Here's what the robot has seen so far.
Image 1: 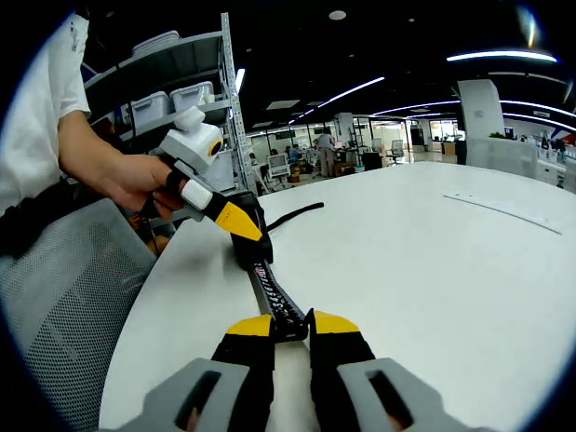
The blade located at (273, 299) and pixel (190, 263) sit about 0.197 meters from each other.
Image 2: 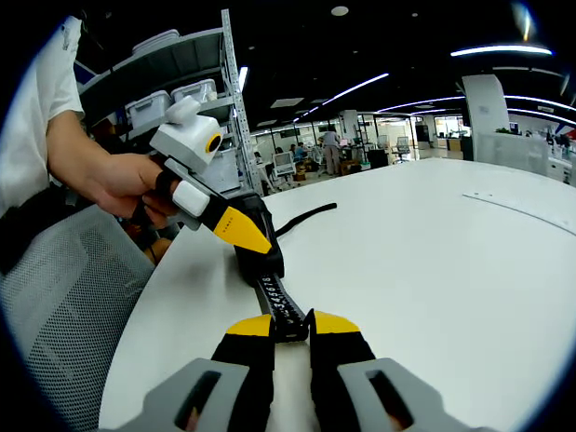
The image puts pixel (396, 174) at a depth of 0.551 meters.
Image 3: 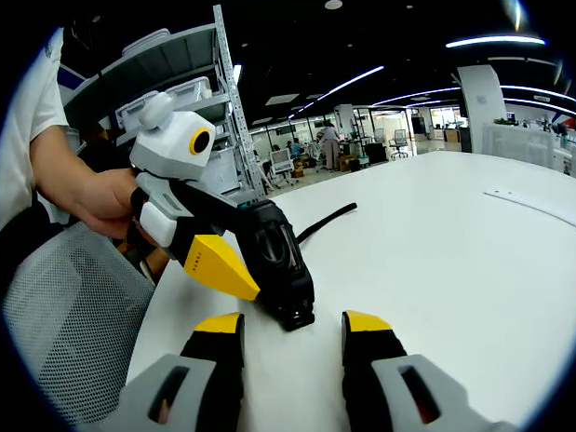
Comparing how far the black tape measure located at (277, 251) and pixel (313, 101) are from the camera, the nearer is the black tape measure located at (277, 251).
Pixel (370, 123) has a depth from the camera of 5.119 meters.
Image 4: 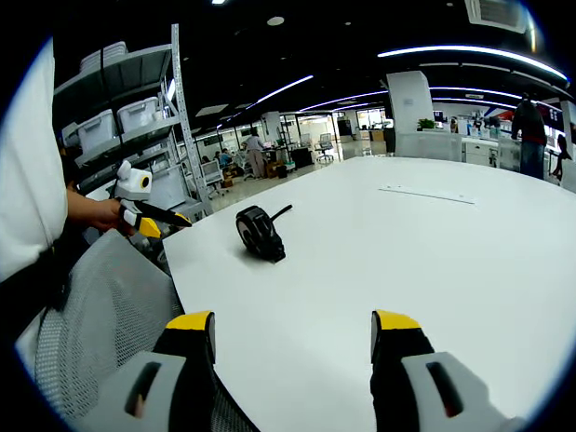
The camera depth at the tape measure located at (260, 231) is 0.326 meters.
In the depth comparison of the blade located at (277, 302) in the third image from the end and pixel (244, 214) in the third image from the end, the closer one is the blade located at (277, 302) in the third image from the end.
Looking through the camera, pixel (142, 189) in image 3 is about 0.126 meters away.
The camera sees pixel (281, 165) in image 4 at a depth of 4.690 meters.
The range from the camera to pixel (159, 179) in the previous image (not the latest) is 0.141 meters.
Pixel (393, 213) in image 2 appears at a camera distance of 0.283 meters.
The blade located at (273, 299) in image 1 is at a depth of 0.138 meters.
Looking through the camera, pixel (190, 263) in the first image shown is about 0.275 meters away.
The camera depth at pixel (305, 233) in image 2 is 0.288 meters.
